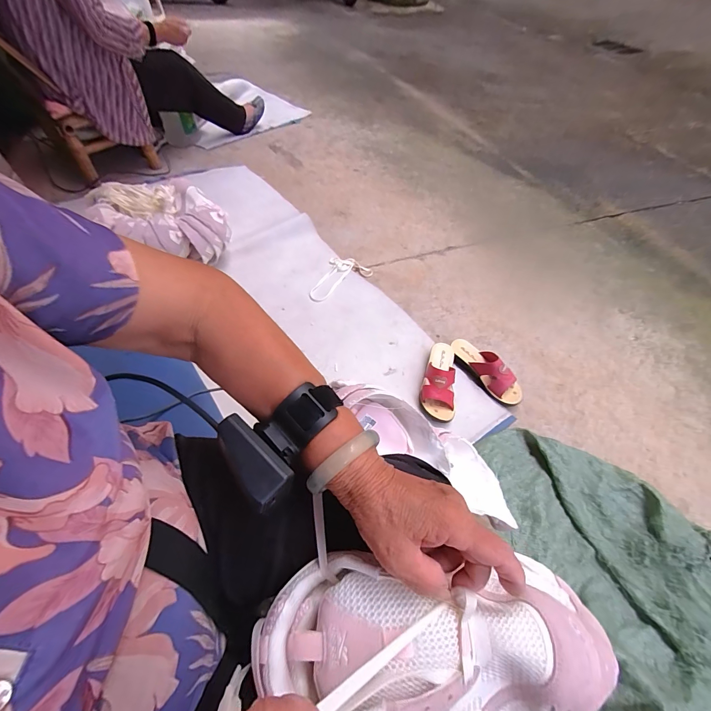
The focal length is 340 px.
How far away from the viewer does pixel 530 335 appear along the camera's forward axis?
1050 millimetres

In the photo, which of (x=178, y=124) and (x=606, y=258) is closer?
(x=606, y=258)

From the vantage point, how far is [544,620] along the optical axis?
0.24 metres

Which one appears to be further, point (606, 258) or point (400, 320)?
point (606, 258)

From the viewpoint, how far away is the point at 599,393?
942 mm

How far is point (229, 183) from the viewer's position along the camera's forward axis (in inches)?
57.76

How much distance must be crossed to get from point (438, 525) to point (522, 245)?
140.3 cm

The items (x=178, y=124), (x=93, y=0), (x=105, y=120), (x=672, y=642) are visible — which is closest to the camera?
(x=672, y=642)

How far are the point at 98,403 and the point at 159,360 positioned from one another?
421 mm

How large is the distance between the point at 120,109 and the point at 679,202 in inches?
96.00

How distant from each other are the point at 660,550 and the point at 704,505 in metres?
0.21

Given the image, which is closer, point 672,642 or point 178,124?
point 672,642

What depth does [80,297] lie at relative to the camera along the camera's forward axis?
0.620 feet

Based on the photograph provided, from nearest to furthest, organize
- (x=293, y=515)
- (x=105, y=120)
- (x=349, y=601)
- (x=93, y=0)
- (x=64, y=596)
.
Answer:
(x=64, y=596)
(x=349, y=601)
(x=293, y=515)
(x=93, y=0)
(x=105, y=120)

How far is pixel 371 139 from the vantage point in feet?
5.92

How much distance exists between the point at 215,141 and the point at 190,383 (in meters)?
1.64

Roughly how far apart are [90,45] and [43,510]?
1553 millimetres

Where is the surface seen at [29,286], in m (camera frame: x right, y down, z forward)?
(-0.162, -0.034, 0.170)

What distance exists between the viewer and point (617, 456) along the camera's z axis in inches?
32.65

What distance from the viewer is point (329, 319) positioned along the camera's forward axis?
1050 millimetres

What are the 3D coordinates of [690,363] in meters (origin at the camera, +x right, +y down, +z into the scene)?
(1.014, 0.024, 1.038)

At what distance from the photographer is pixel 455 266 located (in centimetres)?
123.8

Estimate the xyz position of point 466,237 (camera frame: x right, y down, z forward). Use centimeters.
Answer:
(43.8, -46.5, 135.5)
